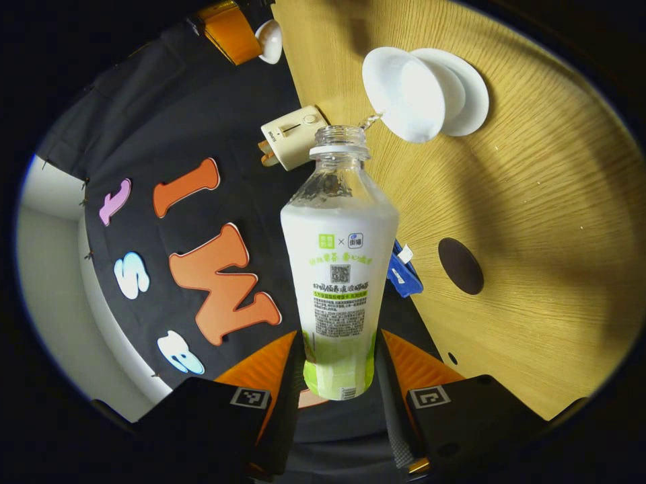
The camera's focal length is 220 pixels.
(1) Next: the spot at pixel <463, 202> or the spot at pixel <371, 257>, which is closer to the camera?
Options: the spot at pixel <371, 257> | the spot at pixel <463, 202>
Solution: the spot at pixel <371, 257>
(2) Now determine: the spot at pixel <483, 187> or the spot at pixel <289, 169>, which is farther from the camera?
Options: the spot at pixel <289, 169> | the spot at pixel <483, 187>
Solution: the spot at pixel <289, 169>
(3) Report the depth difference of the spot at pixel <412, 302> with respect to the spot at pixel <381, 144>.
Options: 155.2 cm | 29.5 cm | 51.3 cm | 89.3 cm
Solution: 29.5 cm
(4) What depth would a depth sensor at the camera report for the spot at pixel <285, 318>?
Options: 116.6 cm | 62.2 cm
Solution: 62.2 cm
(5) Distance, the spot at pixel <412, 302> to the spot at pixel <463, 202>?
Options: 107.9 cm | 49.4 cm
Solution: 49.4 cm
